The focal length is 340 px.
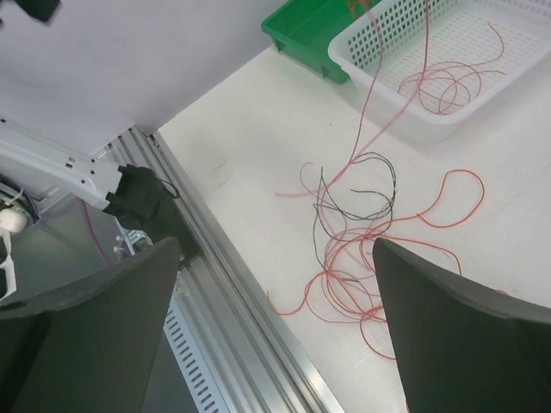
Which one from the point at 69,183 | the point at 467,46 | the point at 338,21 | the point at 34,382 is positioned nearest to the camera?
the point at 34,382

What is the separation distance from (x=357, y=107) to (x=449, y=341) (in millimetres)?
589

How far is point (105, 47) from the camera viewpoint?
0.65 meters

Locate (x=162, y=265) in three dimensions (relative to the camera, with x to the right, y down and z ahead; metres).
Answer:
(-0.045, 0.021, 0.131)

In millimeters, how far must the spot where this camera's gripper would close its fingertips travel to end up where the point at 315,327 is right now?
352

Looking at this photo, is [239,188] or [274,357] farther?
[239,188]

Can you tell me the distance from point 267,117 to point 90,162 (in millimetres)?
342

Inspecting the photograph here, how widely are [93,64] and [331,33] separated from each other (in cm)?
49.9

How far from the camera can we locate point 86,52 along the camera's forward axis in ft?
2.09

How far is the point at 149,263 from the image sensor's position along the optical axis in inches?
4.64

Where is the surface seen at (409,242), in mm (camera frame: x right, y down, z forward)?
(191, 45, 480)

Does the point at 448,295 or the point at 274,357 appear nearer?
the point at 448,295

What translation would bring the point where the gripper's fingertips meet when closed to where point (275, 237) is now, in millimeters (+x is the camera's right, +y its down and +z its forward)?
(-1, 25, 398)

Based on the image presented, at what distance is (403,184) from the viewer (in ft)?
1.72

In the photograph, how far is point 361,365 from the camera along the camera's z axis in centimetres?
42.7

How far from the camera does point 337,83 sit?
0.66 metres

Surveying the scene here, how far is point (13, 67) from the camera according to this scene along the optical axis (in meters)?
0.59

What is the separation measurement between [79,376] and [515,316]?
97 millimetres

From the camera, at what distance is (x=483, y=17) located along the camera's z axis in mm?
619

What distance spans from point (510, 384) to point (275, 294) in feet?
1.48

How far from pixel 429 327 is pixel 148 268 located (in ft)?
0.30

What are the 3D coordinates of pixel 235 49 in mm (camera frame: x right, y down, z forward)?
(-99, -387, 802)

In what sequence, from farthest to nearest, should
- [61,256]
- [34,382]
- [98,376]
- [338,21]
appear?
[338,21]
[61,256]
[98,376]
[34,382]

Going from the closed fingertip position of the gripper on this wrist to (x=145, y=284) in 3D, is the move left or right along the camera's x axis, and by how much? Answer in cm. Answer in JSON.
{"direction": "left", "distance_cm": 4.4}

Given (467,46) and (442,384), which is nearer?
(442,384)

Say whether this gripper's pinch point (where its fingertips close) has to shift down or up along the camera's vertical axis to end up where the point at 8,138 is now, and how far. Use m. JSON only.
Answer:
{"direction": "up", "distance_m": 0.107}

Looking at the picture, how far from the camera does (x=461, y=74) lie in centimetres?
57.7
